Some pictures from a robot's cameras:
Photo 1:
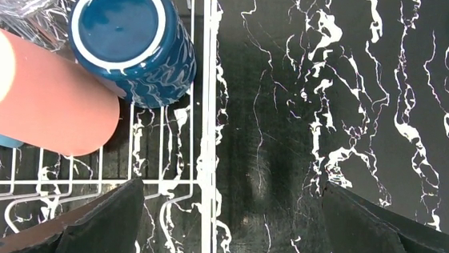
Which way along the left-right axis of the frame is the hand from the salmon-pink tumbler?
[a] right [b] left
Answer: [a]
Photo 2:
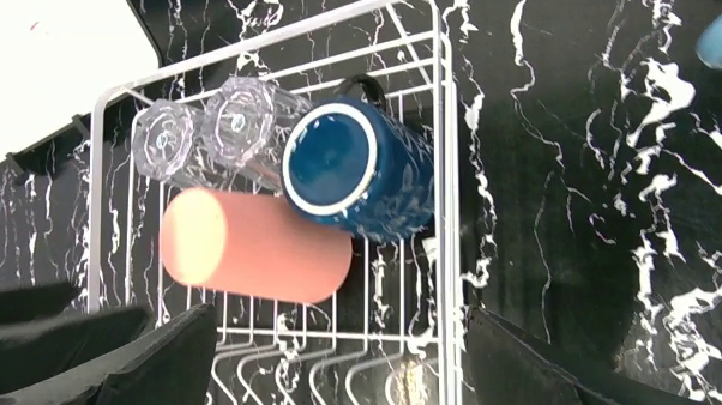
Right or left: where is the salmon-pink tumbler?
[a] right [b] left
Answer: [b]
